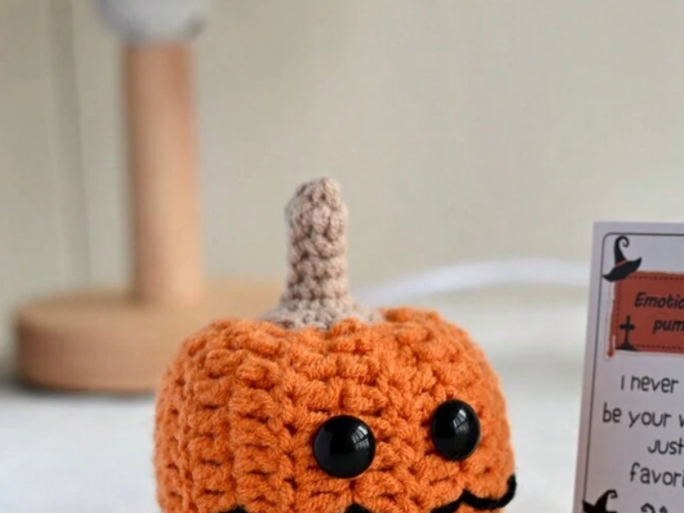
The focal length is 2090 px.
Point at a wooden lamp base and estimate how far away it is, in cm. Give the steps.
Location: (118, 335)
Edges: (18, 357), (276, 301)
Size in the image = √((276 − 18)² + (357 − 301)²) = 264 px
True size ≈ 8.3 cm
Distance from the camera = focal length × true size ÷ size in the image = 2090 × 8.3 ÷ 264 = 65.7 cm
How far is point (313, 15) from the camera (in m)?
0.779
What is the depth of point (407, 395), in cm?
41.9
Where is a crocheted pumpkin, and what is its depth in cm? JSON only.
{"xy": [331, 441], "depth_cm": 41.2}
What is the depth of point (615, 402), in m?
0.443
